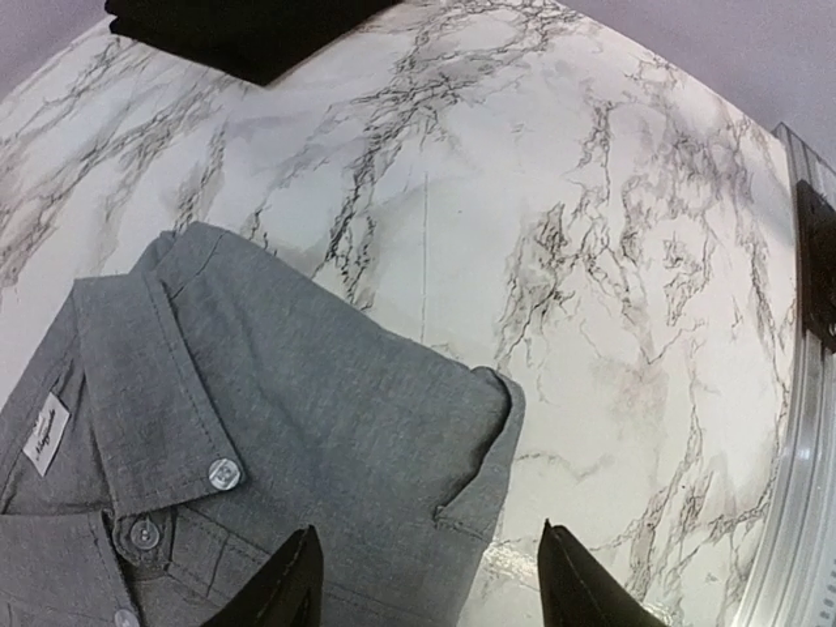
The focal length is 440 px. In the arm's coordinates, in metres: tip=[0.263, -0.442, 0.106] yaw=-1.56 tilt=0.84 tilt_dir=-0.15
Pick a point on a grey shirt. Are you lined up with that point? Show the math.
Grey shirt: at (204, 408)
Spot straight below the gripper: (401, 531)
Error right in the image ≈ -0.079 m
Error up in the image ≈ 0.044 m
Image right, in the arm's axes = (cos(yaw), sin(yaw)) = (cos(-1.56), sin(-1.56)) = (0.011, -1.000)
Image up, in the arm's axes = (-sin(yaw), cos(yaw)) = (1.000, 0.011)
Move = error right × image right + error up × image up = -0.079 × (0.011, -1.000) + 0.044 × (1.000, 0.011) = (0.043, 0.079) m
New position = tip + move = (0.263, -0.442) + (0.043, 0.079) = (0.306, -0.363) m
Length of the move = √(0.043² + 0.079²) = 0.090 m
Lined up (within 0.02 m)? 0.090 ≥ 0.02, so no
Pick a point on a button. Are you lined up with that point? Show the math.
Button: at (225, 473)
Spot straight below the gripper: (401, 531)
Error right in the image ≈ -0.067 m
Error up in the image ≈ 0.019 m
Image right, in the arm's axes = (cos(yaw), sin(yaw)) = (cos(-1.56), sin(-1.56)) = (0.011, -1.000)
Image up, in the arm's axes = (-sin(yaw), cos(yaw)) = (1.000, 0.011)
Move = error right × image right + error up × image up = -0.067 × (0.011, -1.000) + 0.019 × (1.000, 0.011) = (0.018, 0.067) m
New position = tip + move = (0.263, -0.442) + (0.018, 0.067) = (0.281, -0.375) m
Length of the move = √(0.018² + 0.067²) = 0.069 m
Lined up (within 0.02 m)? 0.069 ≥ 0.02, so no
